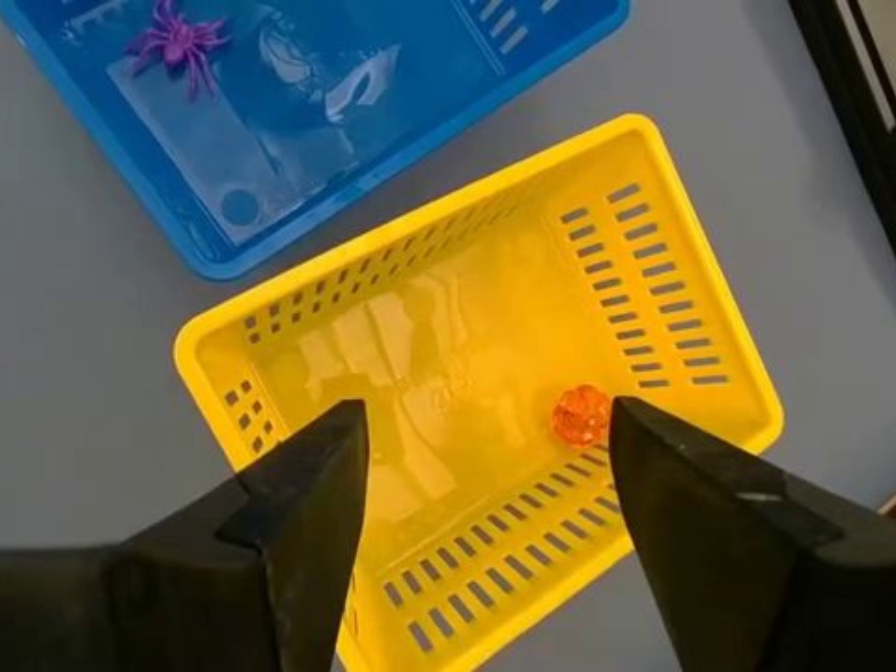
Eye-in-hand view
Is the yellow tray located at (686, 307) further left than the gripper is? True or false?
False.
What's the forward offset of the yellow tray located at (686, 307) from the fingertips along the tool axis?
Roughly 9.7 cm ahead of the tips.
